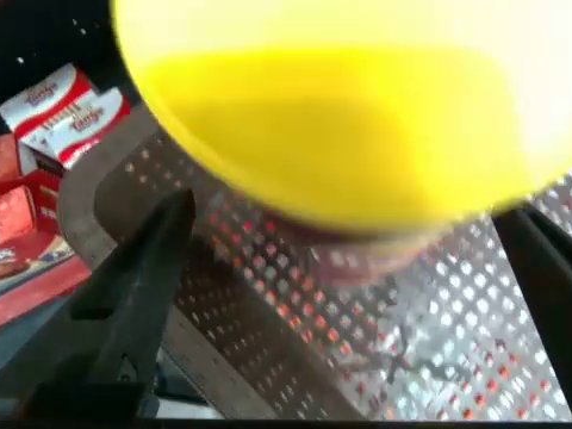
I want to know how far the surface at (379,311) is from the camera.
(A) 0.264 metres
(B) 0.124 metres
(A) 0.264 metres
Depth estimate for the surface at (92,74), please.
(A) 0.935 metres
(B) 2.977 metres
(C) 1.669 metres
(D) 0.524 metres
(D) 0.524 metres
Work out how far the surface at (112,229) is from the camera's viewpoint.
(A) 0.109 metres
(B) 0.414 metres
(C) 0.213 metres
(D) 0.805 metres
(C) 0.213 metres
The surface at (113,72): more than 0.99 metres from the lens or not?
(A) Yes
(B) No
(B) No
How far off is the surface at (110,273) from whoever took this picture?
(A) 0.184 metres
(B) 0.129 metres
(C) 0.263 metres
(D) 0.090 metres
(D) 0.090 metres
